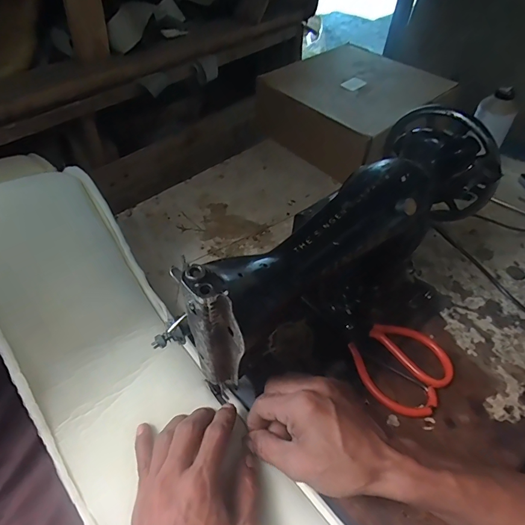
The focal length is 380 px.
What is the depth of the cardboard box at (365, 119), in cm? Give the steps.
Edges: (255, 92), (455, 92)
Actual span ≈ 36.4 cm
Span in the image = 455 − 255 = 200 px
Depth = focal length × actual span ÷ span in the image = 380 × 36.4 ÷ 200 = 69.2 cm
